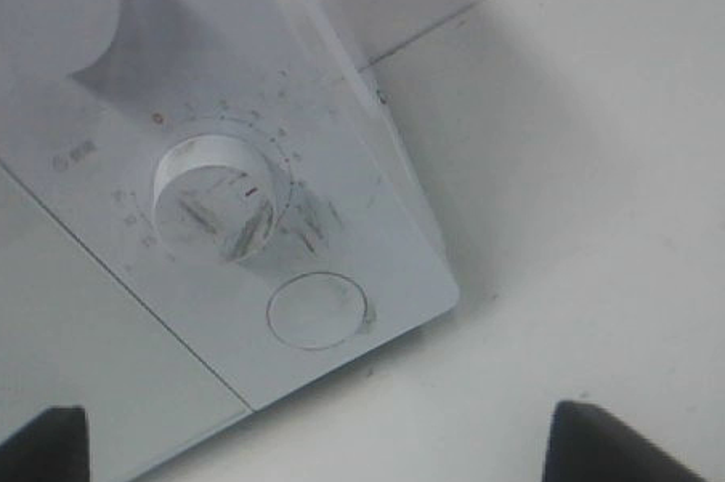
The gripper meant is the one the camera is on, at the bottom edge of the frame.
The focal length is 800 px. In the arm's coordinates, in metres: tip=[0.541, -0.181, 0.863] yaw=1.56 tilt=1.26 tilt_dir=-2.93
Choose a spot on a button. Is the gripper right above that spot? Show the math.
Button: at (316, 309)
Where the gripper would land: below the picture
Gap right in the picture ≈ -0.052 m
Gap up in the picture ≈ 0.125 m
Picture right, in the arm's axes = (cos(yaw), sin(yaw)) = (cos(1.56), sin(1.56)) = (0.011, 1.000)
Picture up, in the arm's axes = (-sin(yaw), cos(yaw)) = (-1.000, 0.011)
Move = gap right × picture right + gap up × picture up = -0.052 × (0.011, 1.000) + 0.125 × (-1.000, 0.011) = (-0.126, -0.051) m
Goal = tip + move = (0.541, -0.181) + (-0.126, -0.051) = (0.415, -0.232) m
Length of the move = √((-0.126)² + (-0.051)²) = 0.136 m
Lined up (within 0.02 m)? 0.136 ≥ 0.02, so no
